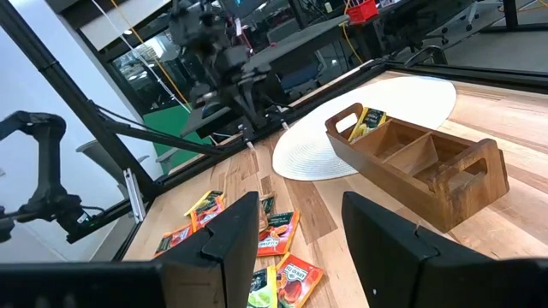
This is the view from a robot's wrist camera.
Q: How far would the fingers have to move in a straight line to touch the green-yellow packet @ <369, 121>? Tell me briefly.
A: 13.9 inches from the fingertips.
Q: Is the tray @ <418, 162> less than 4.6 inches from where the fingers end?
A: Nope.
